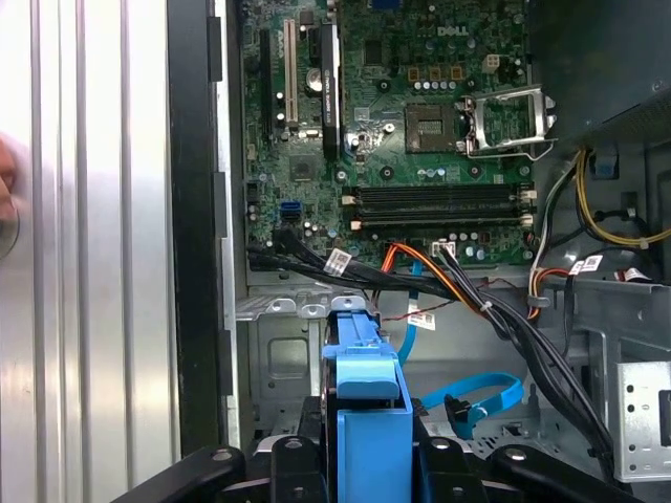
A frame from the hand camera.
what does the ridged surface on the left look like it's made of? It looks like bare metal, probably aluminum.
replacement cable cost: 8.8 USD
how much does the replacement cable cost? The replacement cable costs 8.8 USD.
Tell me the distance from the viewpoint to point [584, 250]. About 36.1 cm.
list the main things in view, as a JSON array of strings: ["green motherboard", "open CPU socket", "memory slots", "expansion card slots", "cable bundle", "blue plastic part", "blue cables", "metal computer case", "black gripper", "ridged metal surface", "fingers"]
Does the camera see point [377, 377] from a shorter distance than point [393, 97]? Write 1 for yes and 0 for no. 1
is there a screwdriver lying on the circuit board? No, there's no screwdriver on the board.
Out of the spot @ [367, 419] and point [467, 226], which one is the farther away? Point [467, 226].
